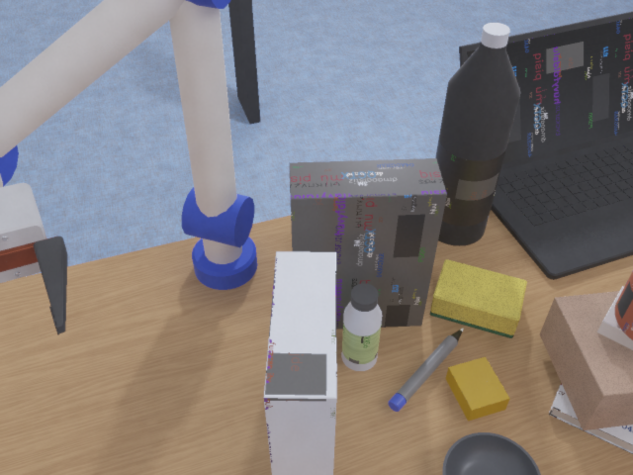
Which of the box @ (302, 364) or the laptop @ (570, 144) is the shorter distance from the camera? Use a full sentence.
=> Of the laptop @ (570, 144) and the box @ (302, 364), the one nearer the lens is the box.
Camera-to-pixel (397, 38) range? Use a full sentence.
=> In camera coordinates, pixel (397, 38) has a depth of 2836 millimeters.
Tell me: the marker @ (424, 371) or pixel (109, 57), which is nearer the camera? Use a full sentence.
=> Comparing how far the marker @ (424, 371) and pixel (109, 57) are from the camera, the nearer is pixel (109, 57).
